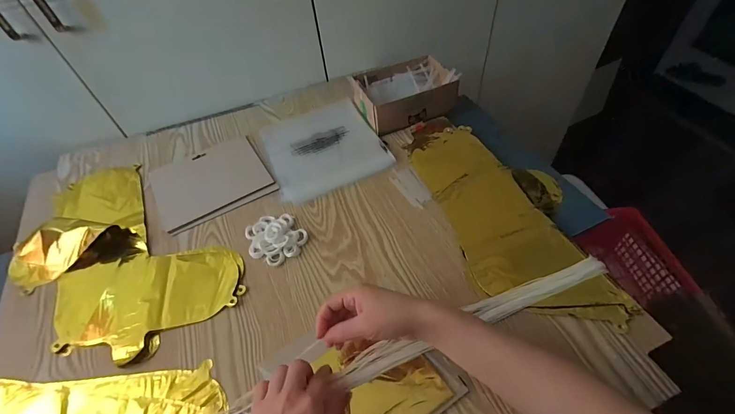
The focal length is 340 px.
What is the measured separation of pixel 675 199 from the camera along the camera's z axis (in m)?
0.826

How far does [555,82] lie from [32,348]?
4.217 feet

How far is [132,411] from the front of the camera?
0.405m

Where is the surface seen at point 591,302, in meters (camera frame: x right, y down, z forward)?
(0.291, 0.125, 0.447)

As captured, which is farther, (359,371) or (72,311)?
(72,311)

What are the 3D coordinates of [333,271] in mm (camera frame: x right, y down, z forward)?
(-51, 95, 505)

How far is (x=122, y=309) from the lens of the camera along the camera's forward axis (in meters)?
0.484

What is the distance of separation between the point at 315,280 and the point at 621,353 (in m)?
0.392

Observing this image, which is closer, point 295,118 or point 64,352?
point 64,352

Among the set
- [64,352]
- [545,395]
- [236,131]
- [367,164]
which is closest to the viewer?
[545,395]

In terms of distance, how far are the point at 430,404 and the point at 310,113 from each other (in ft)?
1.944

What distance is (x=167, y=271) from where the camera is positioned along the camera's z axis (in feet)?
1.720

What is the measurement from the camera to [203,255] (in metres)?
0.536

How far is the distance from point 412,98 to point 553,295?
1.377ft

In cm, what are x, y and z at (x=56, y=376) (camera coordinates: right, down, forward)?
(-39.5, 21.4, 43.6)

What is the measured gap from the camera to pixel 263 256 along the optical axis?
0.523 metres

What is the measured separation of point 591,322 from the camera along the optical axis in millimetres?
432

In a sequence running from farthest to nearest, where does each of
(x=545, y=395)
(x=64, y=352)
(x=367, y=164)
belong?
(x=367, y=164)
(x=64, y=352)
(x=545, y=395)

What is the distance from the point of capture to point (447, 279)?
0.484 m

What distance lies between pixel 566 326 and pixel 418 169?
13.07 inches

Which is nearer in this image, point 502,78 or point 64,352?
point 64,352

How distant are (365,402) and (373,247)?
0.210 m

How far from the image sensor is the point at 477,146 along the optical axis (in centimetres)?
63.8
